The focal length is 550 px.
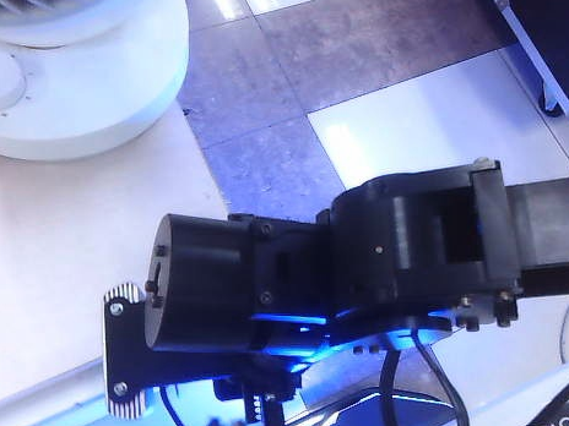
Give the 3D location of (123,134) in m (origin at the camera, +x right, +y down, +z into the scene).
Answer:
(-0.116, -0.057, 0.400)

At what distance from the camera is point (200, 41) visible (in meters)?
1.370

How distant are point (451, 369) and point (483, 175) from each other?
1.112 meters

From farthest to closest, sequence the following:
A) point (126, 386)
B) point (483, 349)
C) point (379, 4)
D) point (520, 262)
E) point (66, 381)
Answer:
point (379, 4), point (483, 349), point (66, 381), point (126, 386), point (520, 262)

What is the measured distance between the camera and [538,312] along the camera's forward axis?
51.34 inches

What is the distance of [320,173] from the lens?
4.286ft

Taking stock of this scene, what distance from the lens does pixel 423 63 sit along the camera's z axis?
4.856 ft

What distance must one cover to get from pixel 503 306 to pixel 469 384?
1118mm

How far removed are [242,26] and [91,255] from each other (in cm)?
113.6

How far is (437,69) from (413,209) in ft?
4.519

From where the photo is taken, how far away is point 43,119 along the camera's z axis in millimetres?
373

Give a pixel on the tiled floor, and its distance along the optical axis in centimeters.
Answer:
(285,158), 130.2 centimeters

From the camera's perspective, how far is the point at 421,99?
4.715ft

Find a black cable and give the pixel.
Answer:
(461, 416)

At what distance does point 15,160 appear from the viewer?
407 millimetres

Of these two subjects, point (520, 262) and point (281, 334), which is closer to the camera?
point (520, 262)

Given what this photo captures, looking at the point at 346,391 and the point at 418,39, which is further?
the point at 418,39

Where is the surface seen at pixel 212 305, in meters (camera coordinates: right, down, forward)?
(-0.029, 0.037, 0.225)

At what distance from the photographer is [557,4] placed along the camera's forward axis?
132.9cm
